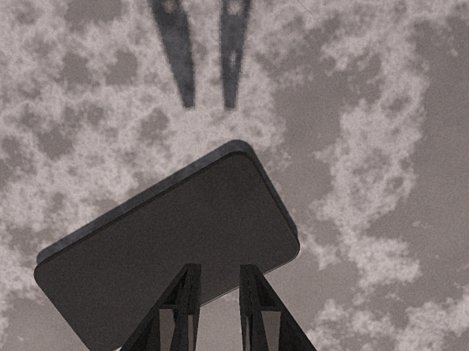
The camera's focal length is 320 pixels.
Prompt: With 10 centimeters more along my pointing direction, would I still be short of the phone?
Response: No.

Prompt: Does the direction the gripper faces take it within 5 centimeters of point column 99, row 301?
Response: No.

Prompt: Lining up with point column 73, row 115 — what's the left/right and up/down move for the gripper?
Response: 8.7 centimeters to the left and 6.3 centimeters up.

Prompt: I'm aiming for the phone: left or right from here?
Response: Hmm, left.

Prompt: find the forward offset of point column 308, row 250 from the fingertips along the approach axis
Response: 7.3 centimeters from the fingertips.

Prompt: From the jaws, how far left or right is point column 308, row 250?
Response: Roughly 5.5 centimeters to the right.

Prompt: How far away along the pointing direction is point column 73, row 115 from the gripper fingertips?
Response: 7.6 centimeters more.

